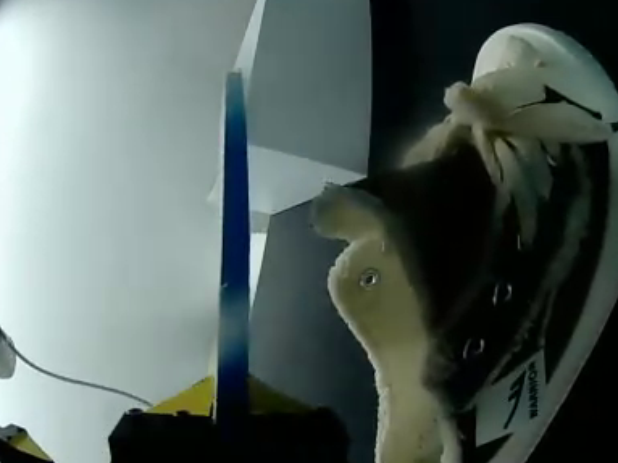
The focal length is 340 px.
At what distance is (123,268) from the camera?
4.511 feet

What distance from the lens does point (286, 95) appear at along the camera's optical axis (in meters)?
0.333

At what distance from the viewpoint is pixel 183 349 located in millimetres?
1471

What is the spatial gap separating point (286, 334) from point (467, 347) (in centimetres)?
43.0

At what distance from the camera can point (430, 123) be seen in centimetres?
26.8

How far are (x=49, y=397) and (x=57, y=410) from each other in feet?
0.276

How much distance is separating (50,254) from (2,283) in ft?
1.108

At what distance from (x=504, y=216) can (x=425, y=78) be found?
234 mm

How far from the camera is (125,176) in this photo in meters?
1.374

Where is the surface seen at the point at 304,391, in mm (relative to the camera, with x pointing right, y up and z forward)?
(1, -195, 388)

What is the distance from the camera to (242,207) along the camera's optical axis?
9.2cm

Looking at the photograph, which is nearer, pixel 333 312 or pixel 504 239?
pixel 504 239

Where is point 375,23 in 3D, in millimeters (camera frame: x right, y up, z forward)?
(100, 268, 379)

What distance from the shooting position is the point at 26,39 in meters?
1.149

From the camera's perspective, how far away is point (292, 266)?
52.8 cm

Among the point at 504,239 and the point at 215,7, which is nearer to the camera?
the point at 504,239

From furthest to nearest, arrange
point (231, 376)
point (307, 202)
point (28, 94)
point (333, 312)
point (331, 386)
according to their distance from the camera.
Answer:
point (28, 94)
point (307, 202)
point (333, 312)
point (331, 386)
point (231, 376)
